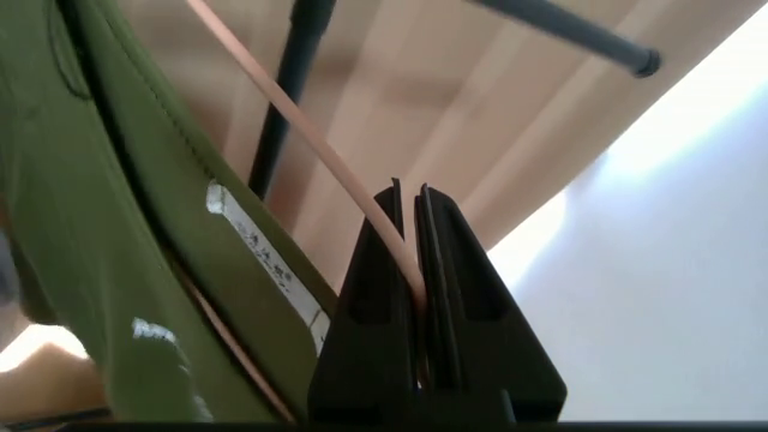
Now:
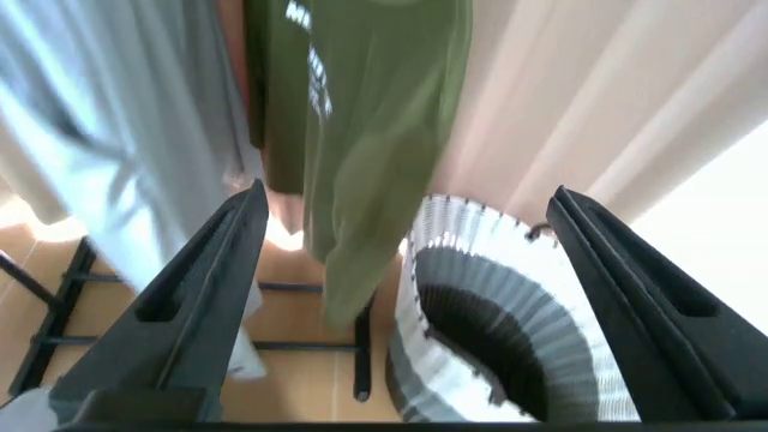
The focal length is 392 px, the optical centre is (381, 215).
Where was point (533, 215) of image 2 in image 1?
hidden
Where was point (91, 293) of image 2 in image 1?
out of view
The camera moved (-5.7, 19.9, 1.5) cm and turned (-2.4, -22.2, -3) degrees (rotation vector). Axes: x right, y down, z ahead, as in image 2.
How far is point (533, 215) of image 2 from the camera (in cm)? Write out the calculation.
Same point in image 1: hidden, so can't triangulate
Estimated depth ≈ 96.9 cm
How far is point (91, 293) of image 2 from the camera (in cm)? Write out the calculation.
Same point in image 1: out of view, so can't triangulate
Estimated depth ≈ 95.8 cm
